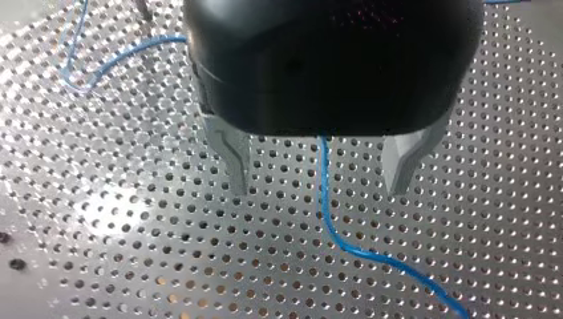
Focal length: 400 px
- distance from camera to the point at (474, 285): 39.6 centimetres
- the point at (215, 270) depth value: 38.3 centimetres
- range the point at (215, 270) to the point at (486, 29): 42.1 centimetres
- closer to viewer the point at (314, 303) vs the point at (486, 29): The point at (314, 303)
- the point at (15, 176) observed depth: 39.5 centimetres
